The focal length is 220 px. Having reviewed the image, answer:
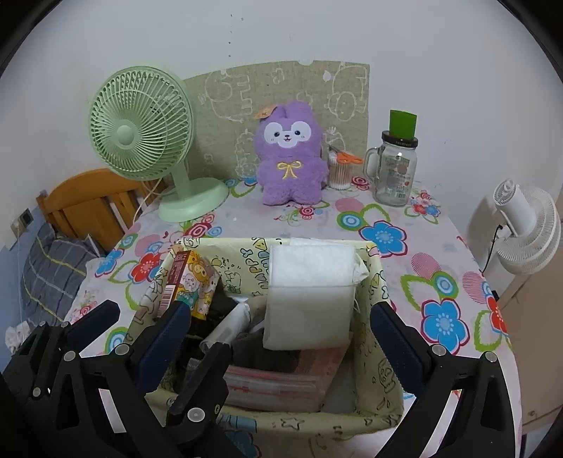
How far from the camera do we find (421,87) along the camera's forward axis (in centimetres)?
32.4

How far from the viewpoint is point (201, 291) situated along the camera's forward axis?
0.615ft

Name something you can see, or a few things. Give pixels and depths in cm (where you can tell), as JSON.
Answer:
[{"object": "white fan", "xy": [528, 229]}, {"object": "cotton swab cup", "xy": [339, 169], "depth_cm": 42.0}, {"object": "glass jar mug", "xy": [395, 169]}, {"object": "pale yellow fabric bin", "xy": [375, 359], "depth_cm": 12.9}, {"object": "white folded cloth pack", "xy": [311, 292], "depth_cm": 16.0}, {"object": "brown snack box", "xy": [185, 282], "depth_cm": 17.0}]

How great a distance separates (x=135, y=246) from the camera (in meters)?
0.365

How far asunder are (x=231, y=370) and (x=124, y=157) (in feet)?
1.155

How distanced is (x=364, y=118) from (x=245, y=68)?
0.290 m

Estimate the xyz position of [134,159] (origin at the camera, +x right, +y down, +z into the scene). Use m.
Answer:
(-0.240, -0.135, 0.279)

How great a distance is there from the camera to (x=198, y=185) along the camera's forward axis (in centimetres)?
47.3

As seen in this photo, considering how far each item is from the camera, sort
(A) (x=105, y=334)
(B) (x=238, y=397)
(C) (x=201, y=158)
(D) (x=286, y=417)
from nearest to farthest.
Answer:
1. (D) (x=286, y=417)
2. (B) (x=238, y=397)
3. (A) (x=105, y=334)
4. (C) (x=201, y=158)

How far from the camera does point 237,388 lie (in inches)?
5.24

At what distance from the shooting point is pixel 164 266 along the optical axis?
0.594 feet

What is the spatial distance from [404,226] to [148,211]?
22.28 inches

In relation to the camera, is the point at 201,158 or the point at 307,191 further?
the point at 201,158

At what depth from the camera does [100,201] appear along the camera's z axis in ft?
1.908

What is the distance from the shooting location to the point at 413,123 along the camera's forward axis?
285mm

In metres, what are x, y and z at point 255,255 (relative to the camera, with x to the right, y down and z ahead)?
(-0.023, 0.013, 0.200)

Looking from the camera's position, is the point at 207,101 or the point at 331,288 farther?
the point at 207,101

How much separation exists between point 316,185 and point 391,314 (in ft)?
1.095
